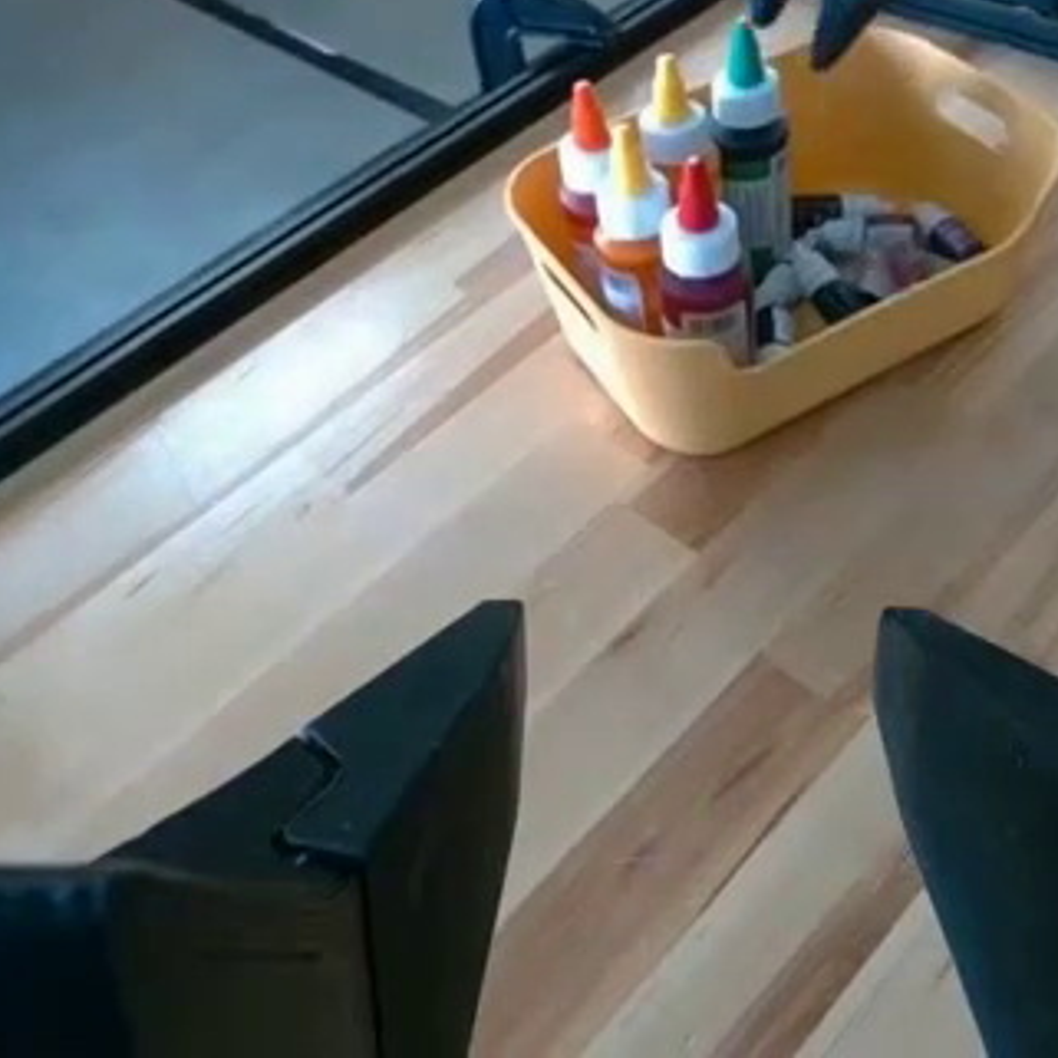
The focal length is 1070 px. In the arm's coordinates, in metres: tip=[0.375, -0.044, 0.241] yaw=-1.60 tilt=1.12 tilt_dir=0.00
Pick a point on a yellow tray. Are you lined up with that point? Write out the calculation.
Yellow tray: pixel (911, 130)
Going straight down, the gripper lands: below the image
Gap right in the image ≈ 0.114 m
Gap up in the image ≈ 0.391 m
Image right, in the arm's axes = (cos(yaw), sin(yaw)) = (cos(-1.60), sin(-1.60)) = (-0.029, -1.000)
Image up, in the arm's axes = (-sin(yaw), cos(yaw)) = (1.000, -0.029)
Move = gap right × image right + gap up × image up = 0.114 × (-0.029, -1.000) + 0.391 × (1.000, -0.029) = (0.388, -0.125) m
Goal = tip + move = (0.375, -0.044) + (0.388, -0.125) = (0.763, -0.169) m
Distance to move = √(0.388² + (-0.125)²) = 0.408 m
Lined up (within 0.02 m)? 0.408 ≥ 0.02, so no
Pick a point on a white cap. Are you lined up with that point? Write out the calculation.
White cap: pixel (703, 255)
Going straight down, the gripper lands: below the image
Gap right in the image ≈ 0.012 m
Gap up in the image ≈ 0.255 m
Image right, in the arm's axes = (cos(yaw), sin(yaw)) = (cos(-1.60), sin(-1.60)) = (-0.029, -1.000)
Image up, in the arm's axes = (-sin(yaw), cos(yaw)) = (1.000, -0.029)
Move = gap right × image right + gap up × image up = 0.012 × (-0.029, -1.000) + 0.255 × (1.000, -0.029) = (0.255, -0.019) m
Goal = tip + move = (0.375, -0.044) + (0.255, -0.019) = (0.630, -0.063) m
Distance to move = √(0.255² + (-0.019)²) = 0.256 m
Lined up (within 0.02 m)? 0.256 ≥ 0.02, so no
